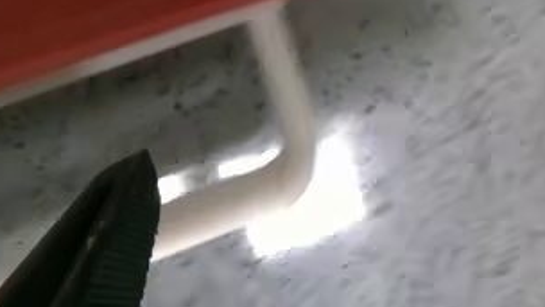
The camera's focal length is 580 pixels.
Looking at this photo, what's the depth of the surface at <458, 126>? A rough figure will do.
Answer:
19 cm
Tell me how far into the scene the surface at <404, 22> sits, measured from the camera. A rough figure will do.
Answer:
17 cm
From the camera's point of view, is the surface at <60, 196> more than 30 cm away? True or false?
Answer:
False
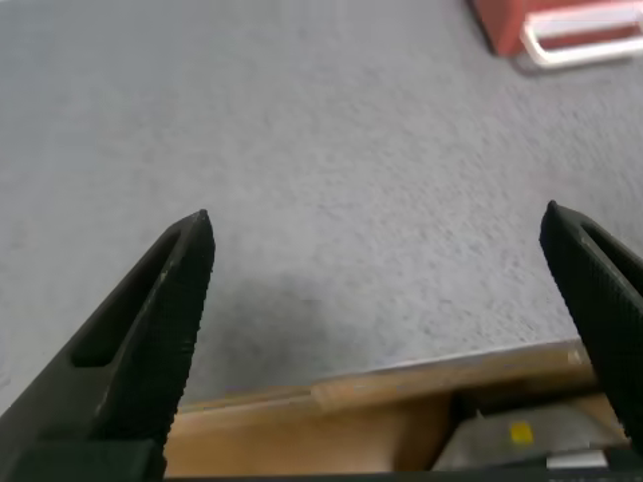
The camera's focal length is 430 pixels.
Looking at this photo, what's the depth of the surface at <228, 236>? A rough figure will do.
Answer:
43 cm
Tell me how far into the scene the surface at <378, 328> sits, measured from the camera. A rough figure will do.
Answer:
39 cm
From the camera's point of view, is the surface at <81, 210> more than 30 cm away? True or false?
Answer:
True
